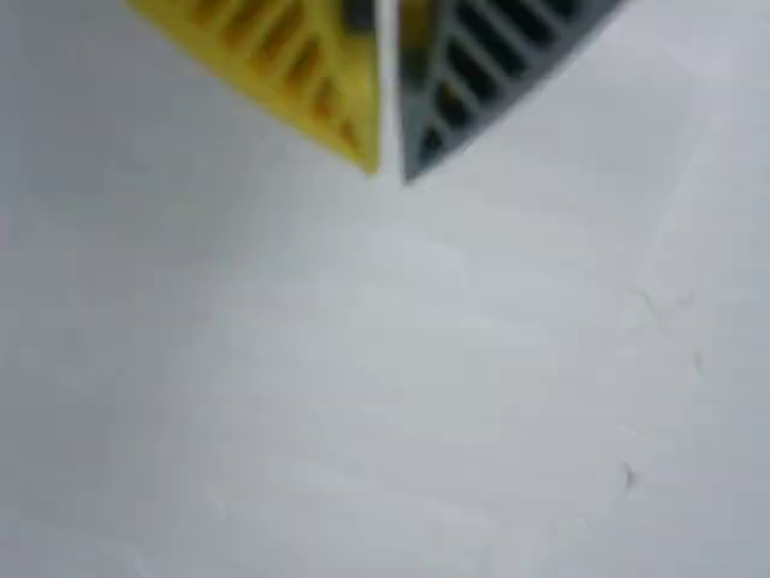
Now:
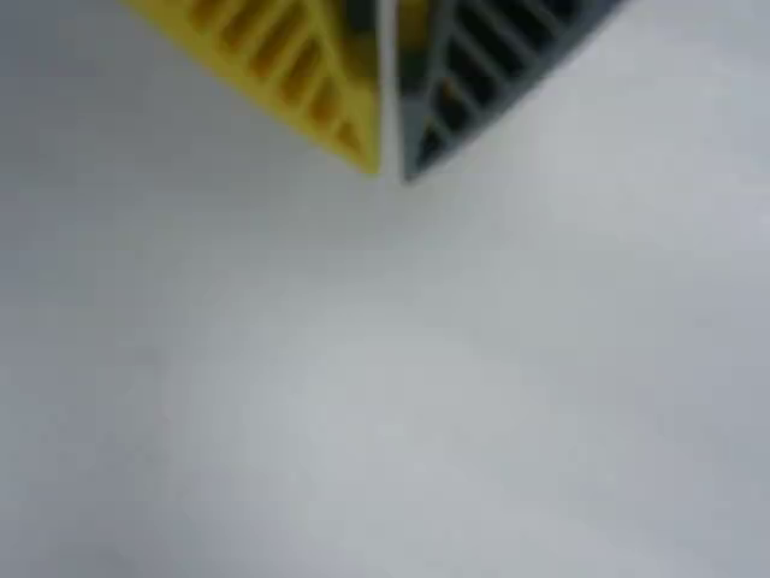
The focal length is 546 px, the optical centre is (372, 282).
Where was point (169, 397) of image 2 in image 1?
[269, 515]
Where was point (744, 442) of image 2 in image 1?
[665, 510]
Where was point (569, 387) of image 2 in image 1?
[535, 482]
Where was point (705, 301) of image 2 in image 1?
[616, 414]
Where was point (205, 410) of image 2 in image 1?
[293, 521]
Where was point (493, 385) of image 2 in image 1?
[483, 486]
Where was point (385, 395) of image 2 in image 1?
[411, 500]
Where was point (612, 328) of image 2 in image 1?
[557, 438]
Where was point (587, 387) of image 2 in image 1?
[547, 481]
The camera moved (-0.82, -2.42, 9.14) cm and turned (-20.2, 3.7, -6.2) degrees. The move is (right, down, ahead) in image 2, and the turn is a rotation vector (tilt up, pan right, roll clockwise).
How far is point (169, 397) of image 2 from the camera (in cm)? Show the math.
In image 1: (269, 515)
Lens distortion: small
Without the rotation = (269, 515) rotated by (20.2, -3.7, 6.2) degrees = (228, 299)
Disparity in y = 299 - 397 = -98 px
Pixels from centre = 299 - 282 = 17 px
Depth = (focal length · move down - pixels from centre · move ahead) / disparity = (546 · (-2.42) - 17 · 9.14) / (-98) = (-1321.32 - 155.38) / (-98) = -1476.7 / (-98) = 15.1 cm
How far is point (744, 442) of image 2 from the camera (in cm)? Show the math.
In image 1: (665, 510)
Lens distortion: small
Without the rotation = (665, 510) rotated by (20.2, -3.7, 6.2) degrees = (586, 327)
Disparity in x = 586 - 744 = -158 px
Pixels from centre = 586 - 372 = 214 px
Depth = (focal length · move right - pixels from centre · move ahead) / disparity = (546 · (-0.82) - 214 · 9.14) / (-158) = (-447.72 - 1955.96) / (-158) = -2403.68 / (-158) = 15.2 cm
